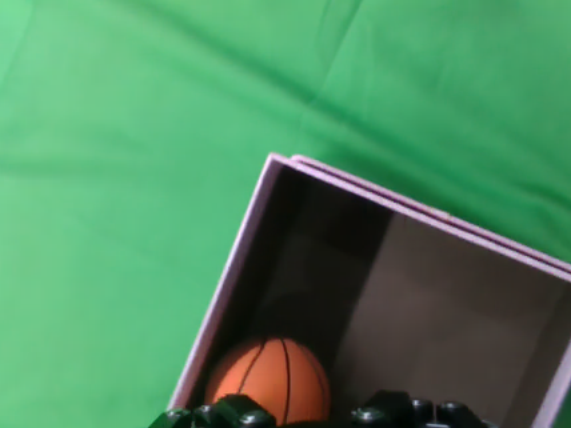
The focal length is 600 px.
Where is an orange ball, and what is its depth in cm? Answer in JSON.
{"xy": [270, 371], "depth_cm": 27.1}
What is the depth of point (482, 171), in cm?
31.3
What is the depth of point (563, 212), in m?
0.307
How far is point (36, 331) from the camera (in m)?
0.352
